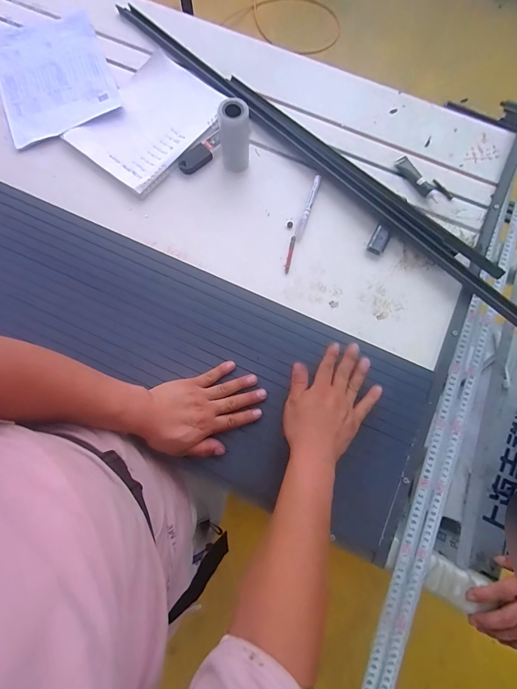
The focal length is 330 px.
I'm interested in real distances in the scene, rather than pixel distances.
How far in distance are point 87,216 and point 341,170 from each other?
0.462 m

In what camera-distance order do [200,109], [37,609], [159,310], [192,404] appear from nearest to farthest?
[37,609] → [192,404] → [159,310] → [200,109]

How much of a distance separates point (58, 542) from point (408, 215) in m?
0.636

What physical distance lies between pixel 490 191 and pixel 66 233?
747 mm

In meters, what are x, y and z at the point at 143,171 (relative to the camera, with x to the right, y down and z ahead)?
(-0.203, -0.306, 0.591)

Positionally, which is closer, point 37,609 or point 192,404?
point 37,609

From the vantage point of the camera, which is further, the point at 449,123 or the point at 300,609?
the point at 449,123

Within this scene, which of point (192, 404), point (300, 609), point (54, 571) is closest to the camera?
point (54, 571)

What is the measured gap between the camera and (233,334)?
53.3cm

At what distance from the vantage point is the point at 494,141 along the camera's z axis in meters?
0.626

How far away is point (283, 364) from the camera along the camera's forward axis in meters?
0.517

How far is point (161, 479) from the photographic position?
46.1 cm

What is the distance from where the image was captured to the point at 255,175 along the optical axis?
2.003ft

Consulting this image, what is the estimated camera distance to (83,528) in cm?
27.3

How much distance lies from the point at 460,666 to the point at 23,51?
234.4 centimetres

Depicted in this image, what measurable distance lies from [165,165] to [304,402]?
0.481 metres

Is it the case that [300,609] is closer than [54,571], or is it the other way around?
[54,571]

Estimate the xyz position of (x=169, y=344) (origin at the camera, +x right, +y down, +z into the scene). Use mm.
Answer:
(-141, 0, 527)

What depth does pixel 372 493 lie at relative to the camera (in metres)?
0.478

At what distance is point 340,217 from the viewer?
58.8 centimetres

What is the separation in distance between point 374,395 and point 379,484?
0.423ft

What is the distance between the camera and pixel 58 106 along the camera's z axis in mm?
629

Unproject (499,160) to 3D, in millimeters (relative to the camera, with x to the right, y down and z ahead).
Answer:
(445, -339, 617)
